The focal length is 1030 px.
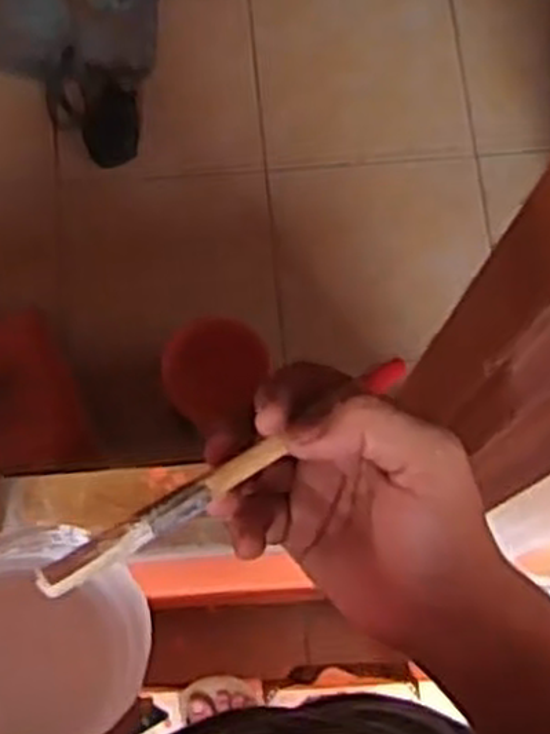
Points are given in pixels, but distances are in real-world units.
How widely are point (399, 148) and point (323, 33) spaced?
0.27m

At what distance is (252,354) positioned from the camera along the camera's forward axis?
1.61 metres

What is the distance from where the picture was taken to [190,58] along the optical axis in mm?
1963

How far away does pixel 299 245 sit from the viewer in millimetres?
1971

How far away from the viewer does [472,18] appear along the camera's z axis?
79.00 inches

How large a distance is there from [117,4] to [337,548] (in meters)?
1.73

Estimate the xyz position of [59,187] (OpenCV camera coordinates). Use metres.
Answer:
(-0.408, -0.341, 1.915)

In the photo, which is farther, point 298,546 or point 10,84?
point 10,84

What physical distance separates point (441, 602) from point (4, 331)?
4.725 feet

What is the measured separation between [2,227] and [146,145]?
318mm

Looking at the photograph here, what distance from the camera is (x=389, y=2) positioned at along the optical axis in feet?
6.60

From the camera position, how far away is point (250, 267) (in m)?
1.90

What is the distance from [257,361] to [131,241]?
45.7cm

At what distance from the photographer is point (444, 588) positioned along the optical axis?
37.6 centimetres

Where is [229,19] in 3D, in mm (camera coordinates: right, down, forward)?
(-89, -677, 1992)

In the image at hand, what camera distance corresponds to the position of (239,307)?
188.4 cm

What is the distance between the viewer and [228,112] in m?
1.96

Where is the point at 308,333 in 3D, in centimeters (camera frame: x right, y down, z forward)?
(6.1, -6.4, 198.0)

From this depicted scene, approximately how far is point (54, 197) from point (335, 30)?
642 millimetres
